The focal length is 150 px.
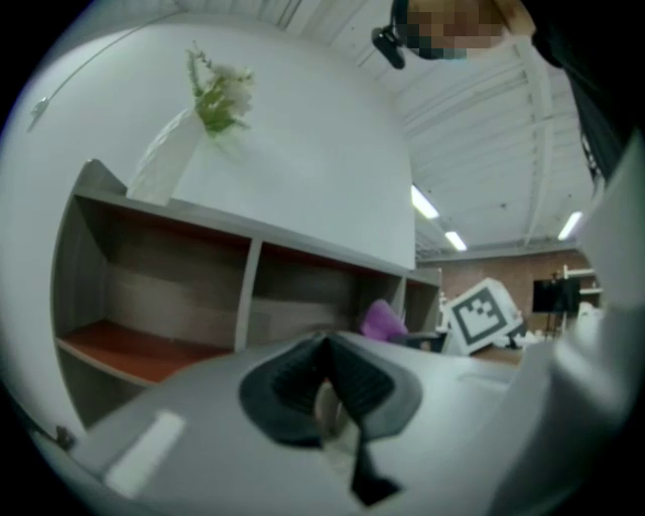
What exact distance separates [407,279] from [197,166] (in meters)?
0.56

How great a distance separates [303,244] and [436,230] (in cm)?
418.3

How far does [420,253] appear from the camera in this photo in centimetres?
488.7

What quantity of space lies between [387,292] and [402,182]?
0.59m

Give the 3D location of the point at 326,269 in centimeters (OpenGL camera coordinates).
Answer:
(0.6, -3.0, -38.3)

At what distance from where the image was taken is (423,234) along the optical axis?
3600 millimetres

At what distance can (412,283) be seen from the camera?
446 millimetres

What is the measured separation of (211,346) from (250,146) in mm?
456

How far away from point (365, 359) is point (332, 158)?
51.7 centimetres

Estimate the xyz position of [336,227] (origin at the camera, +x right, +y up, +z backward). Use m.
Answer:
(0.034, 0.084, -0.413)

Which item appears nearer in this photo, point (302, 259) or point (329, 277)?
point (302, 259)

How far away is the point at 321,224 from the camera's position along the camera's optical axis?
390 mm

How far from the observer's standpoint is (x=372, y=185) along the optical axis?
1.699 ft

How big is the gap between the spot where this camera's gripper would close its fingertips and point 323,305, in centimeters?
26.8

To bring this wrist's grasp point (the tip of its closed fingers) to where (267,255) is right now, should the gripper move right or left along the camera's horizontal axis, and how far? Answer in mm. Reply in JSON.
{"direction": "left", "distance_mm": 123}

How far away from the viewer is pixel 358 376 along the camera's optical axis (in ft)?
0.23

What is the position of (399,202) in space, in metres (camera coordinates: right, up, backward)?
(0.336, 0.248, -0.610)

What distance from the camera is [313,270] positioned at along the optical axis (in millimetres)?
365

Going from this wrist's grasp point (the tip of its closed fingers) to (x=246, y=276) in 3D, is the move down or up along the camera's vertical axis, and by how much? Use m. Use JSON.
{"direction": "up", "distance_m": 0.031}

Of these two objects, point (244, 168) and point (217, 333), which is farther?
point (244, 168)

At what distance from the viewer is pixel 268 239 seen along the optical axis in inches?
7.29

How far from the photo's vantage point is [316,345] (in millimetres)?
94

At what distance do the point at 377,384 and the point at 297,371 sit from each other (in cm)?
4.4

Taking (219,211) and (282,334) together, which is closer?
(219,211)

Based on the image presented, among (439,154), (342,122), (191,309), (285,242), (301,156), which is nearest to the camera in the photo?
(285,242)

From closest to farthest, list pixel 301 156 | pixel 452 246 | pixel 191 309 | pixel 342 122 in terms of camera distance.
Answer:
pixel 191 309
pixel 301 156
pixel 342 122
pixel 452 246

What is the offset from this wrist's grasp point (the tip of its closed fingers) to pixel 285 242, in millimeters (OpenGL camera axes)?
(-58, 74, -88)
